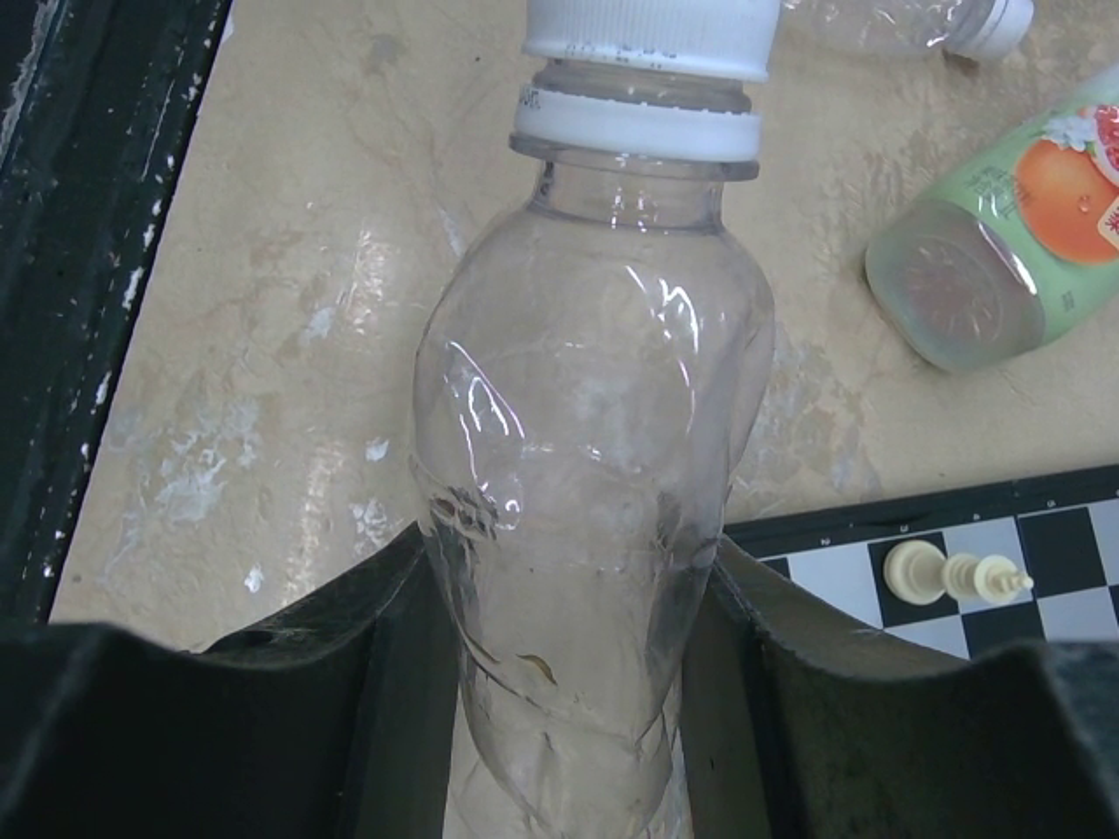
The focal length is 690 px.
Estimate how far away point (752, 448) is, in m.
0.307
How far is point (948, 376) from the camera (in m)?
0.324
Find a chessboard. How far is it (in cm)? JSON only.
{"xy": [1055, 525], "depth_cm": 29.7}
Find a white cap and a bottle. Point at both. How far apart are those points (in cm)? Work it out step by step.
White cap: at (717, 39), depth ≈ 7.4 cm
Bottle: at (1000, 257), depth ≈ 25.1 cm
Offset in the image plane ≈ 14.4 cm
Depth offset = 25.1 − 7.4 = 17.7 cm
Distance = √(offset in the image plane² + depth offset²) = √(14.4² + 17.7²) = 22.8 cm
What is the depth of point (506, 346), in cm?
8.6
